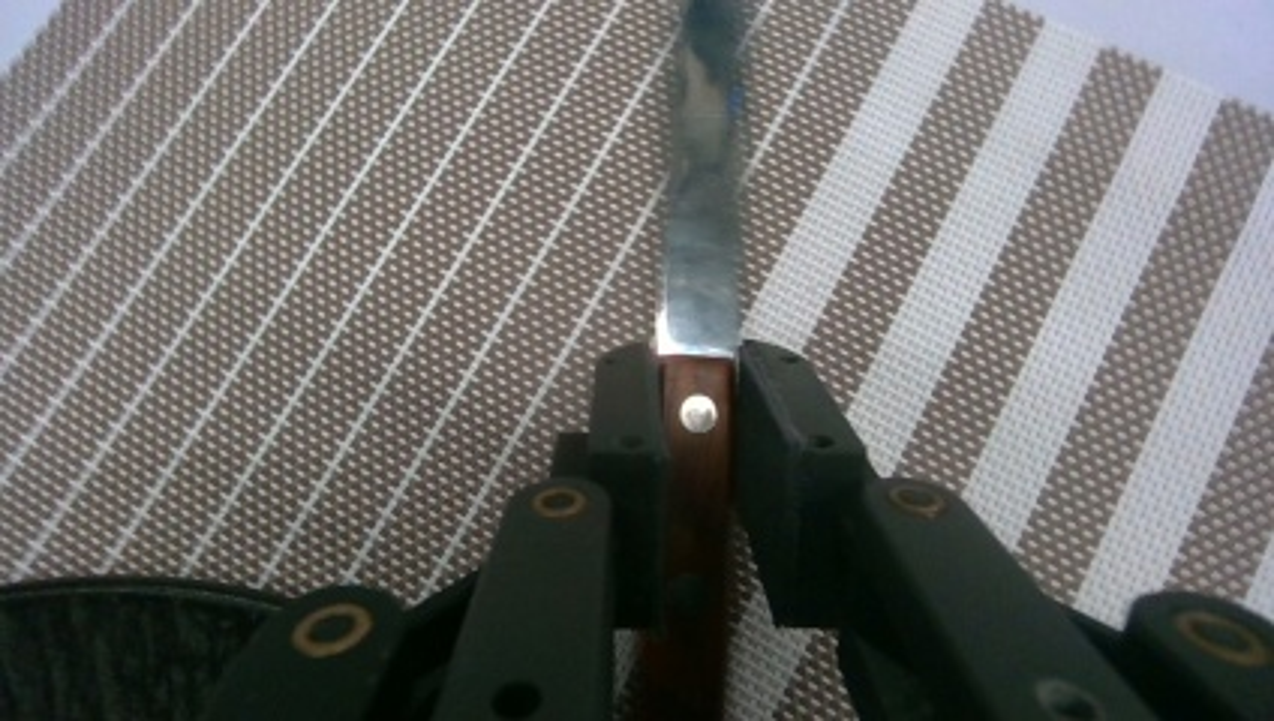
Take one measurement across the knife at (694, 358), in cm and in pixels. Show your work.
Real size ≈ 1.0 cm
Opposite edges: (660, 357), (735, 361)
Size in the image = √((735 − 660)² + (361 − 357)²) = 75 px
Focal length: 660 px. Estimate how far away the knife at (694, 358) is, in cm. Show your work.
Depth = focal length × real size ÷ size in the image = 660 × 1.0 ÷ 75 = 8.8 cm
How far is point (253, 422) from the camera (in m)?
0.114
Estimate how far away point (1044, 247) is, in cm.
11.4
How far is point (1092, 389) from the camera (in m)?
0.110
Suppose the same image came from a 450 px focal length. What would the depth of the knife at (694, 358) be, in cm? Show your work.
Depth = focal length × real size ÷ size in the image = 450 × 1.0 ÷ 75 = 6.0 cm
